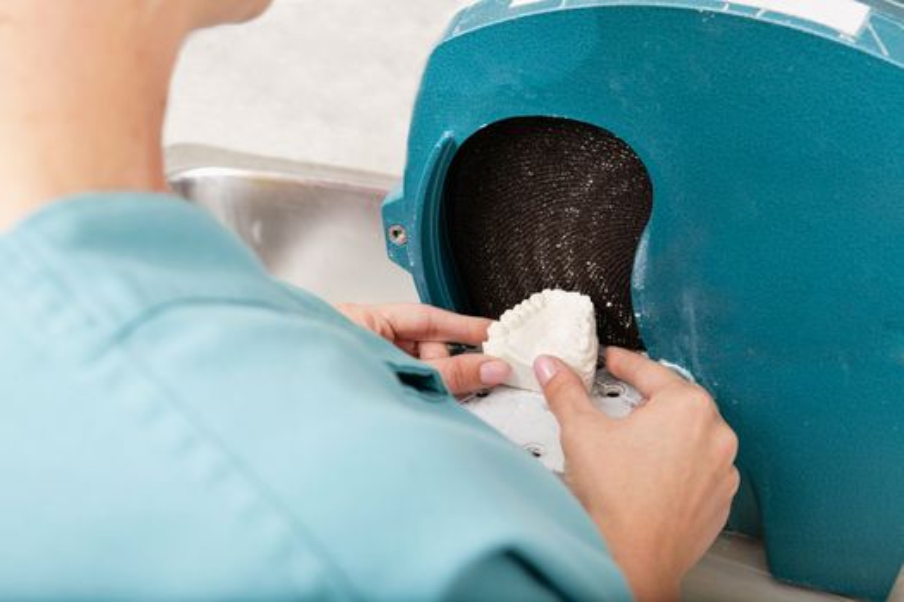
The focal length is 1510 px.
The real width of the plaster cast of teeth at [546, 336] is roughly 6.5 cm.
